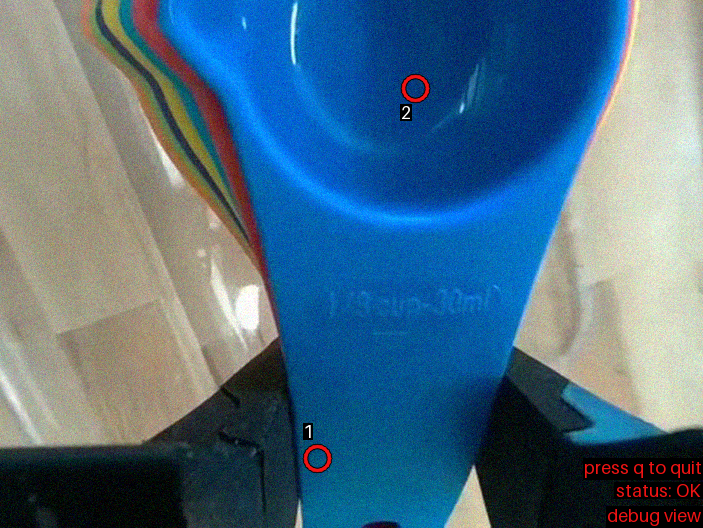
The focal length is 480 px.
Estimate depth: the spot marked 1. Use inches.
approximately 3.3 inches

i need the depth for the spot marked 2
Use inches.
approximately 2.6 inches

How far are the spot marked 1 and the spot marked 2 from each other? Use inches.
approximately 2.5 inches

